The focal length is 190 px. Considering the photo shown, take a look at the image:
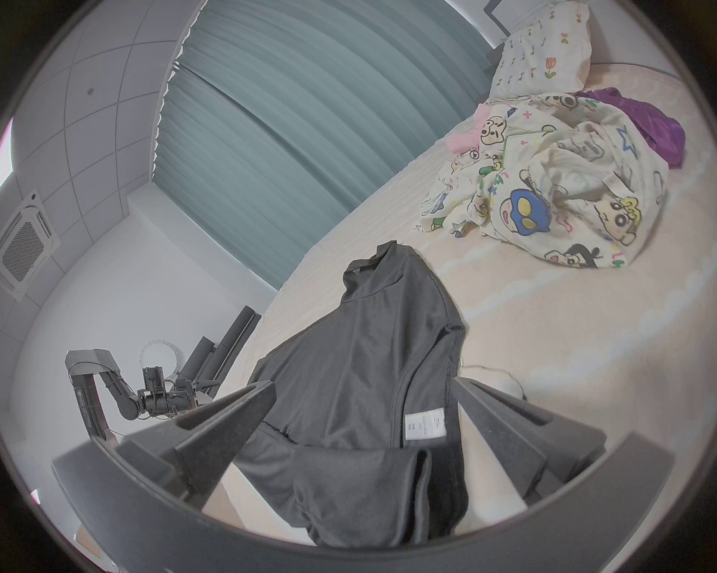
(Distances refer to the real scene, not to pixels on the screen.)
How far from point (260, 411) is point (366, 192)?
5.415 feet

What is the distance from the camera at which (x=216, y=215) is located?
1.926 metres

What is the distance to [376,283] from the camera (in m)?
0.317

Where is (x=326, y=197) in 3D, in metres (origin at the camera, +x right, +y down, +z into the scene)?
(-0.273, -0.777, 1.591)

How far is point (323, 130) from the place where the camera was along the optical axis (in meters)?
1.196

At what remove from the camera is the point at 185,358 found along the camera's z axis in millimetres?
1701

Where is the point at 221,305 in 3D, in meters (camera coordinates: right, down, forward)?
(-1.721, 0.237, 2.127)

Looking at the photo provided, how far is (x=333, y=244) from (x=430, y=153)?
0.640m

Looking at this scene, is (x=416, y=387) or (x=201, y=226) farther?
(x=201, y=226)

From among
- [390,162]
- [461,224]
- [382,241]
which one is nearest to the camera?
[461,224]

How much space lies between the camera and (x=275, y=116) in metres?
1.142

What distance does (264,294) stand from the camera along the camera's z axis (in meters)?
2.530

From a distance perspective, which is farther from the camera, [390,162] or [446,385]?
[390,162]

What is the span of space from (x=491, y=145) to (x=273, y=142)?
173.5cm

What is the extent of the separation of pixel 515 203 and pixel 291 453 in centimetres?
35.1

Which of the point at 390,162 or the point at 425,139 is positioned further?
the point at 390,162

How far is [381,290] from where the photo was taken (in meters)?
0.298

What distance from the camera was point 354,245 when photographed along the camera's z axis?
0.621 m

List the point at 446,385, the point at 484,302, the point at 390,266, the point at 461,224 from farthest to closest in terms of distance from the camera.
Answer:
1. the point at 390,266
2. the point at 461,224
3. the point at 484,302
4. the point at 446,385

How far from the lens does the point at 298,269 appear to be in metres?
1.338

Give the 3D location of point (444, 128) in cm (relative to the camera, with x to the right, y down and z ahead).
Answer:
(58.7, -107.9, 102.7)

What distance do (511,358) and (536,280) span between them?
2.80 inches

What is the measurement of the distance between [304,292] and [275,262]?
1.826 meters
